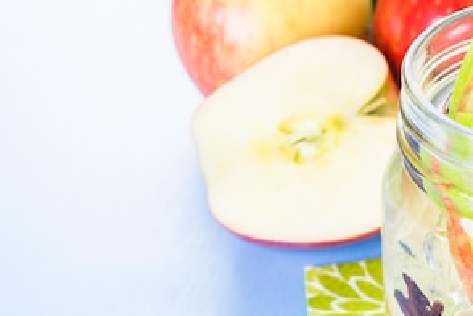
Input: Can you tell how far the sliced apple half @ (300, 144) is from the camera? No need to be exact.
Output: Looks like 0.63 meters.
Input: Distance, the sliced apple half @ (300, 144) to the point at (322, 279)? No need to be exact.
Output: approx 0.05 meters
Input: So how far away from us is the point at (219, 5) in this picture? No need to be exact.
Output: About 0.65 meters from the camera.
Input: Could you check if the point at (180, 315) is closer to the camera than 1 meter?
Output: Yes
Input: So how far away from us is the point at (145, 186) in this picture? No need to be exact.
Output: Maybe 0.64 meters.
